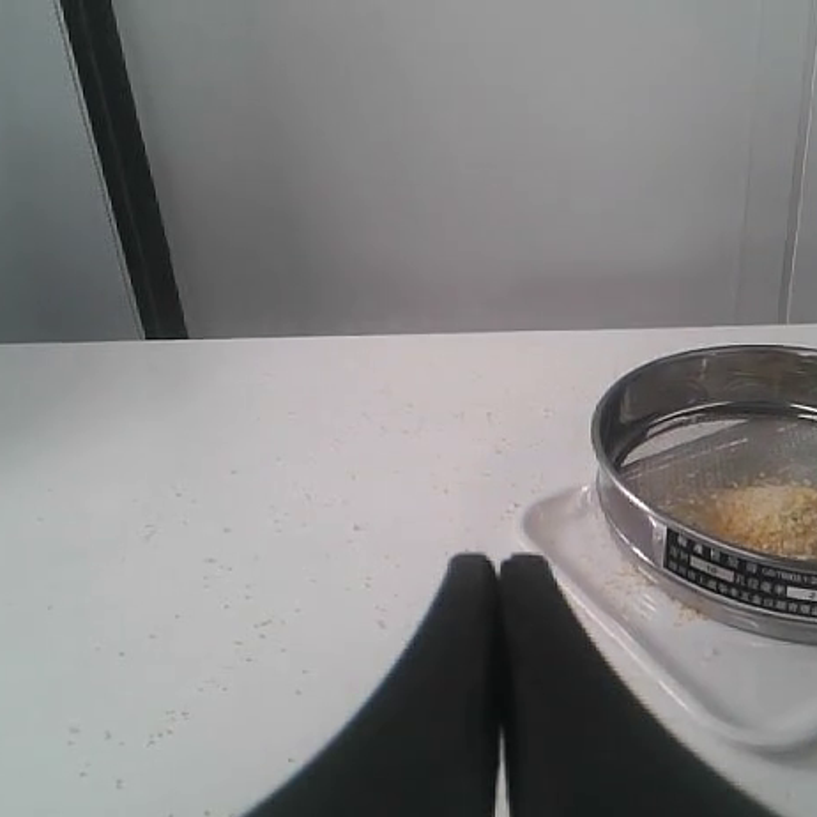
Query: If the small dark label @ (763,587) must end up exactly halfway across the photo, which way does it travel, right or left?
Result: left
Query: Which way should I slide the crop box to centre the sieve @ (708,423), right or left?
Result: right
